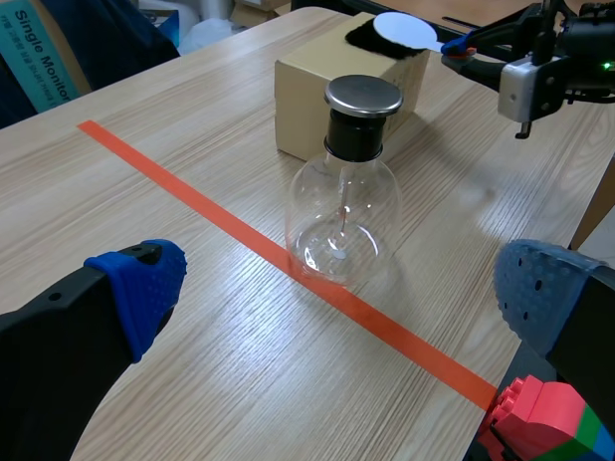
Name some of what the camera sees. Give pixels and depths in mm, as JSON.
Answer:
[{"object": "electroscope", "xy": [345, 203], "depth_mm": 282}, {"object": "black furry cloth", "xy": [371, 36], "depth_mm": 415}, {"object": "white disc paddle", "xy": [406, 28], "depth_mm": 403}, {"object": "cardboard box", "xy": [307, 105], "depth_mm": 389}]

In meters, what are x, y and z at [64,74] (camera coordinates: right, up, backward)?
(-0.345, 0.222, -0.558)

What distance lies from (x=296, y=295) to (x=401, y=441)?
131mm

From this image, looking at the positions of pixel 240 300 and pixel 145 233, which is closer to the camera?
pixel 240 300

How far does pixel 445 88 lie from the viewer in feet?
1.83

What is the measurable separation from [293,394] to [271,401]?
0.02 meters

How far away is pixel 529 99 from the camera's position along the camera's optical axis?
303 millimetres

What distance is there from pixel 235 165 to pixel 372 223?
20.0cm

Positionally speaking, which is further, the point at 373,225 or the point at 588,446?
the point at 373,225

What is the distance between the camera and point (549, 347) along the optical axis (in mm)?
89

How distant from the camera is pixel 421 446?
24.5 centimetres

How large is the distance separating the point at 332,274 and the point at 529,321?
0.757ft

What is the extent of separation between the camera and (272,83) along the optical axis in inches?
21.77

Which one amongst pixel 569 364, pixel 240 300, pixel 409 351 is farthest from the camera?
pixel 240 300

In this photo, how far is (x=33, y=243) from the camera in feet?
1.15

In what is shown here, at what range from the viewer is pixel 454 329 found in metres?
0.30

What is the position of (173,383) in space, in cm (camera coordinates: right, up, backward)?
(-9.3, -10.7, -26.9)

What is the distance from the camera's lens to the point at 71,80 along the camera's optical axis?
0.57 m
